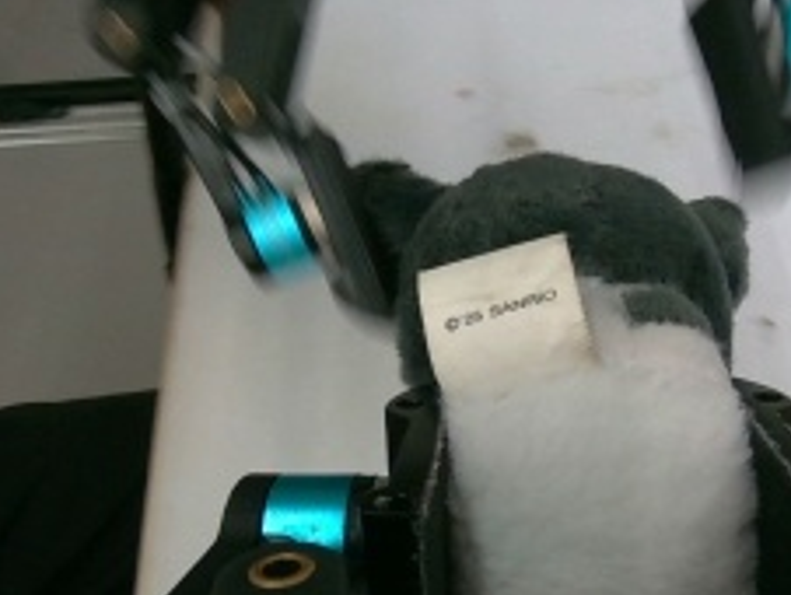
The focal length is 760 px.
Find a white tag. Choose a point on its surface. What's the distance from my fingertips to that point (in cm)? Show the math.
Where the fingertips would meet: pixel (563, 456), depth ≈ 11.2 cm
White tag: pixel (502, 299), depth ≈ 9.5 cm
Forward = object depth - fingertip depth = 9.5 - 11.2 = -1.7 cm
Right of the fingertips ≈ -0.9 cm
Down from the fingertips ≈ -2.1 cm
Distance = sqrt(forward^2 + right^2 + down^2) = sqrt((-1.7)^2 + (-0.9)^2 + (-2.1)^2) = 2.8 cm
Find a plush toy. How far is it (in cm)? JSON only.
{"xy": [603, 498], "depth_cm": 8.7}
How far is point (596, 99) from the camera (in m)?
0.407
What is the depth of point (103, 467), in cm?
44.8
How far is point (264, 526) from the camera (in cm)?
8.1
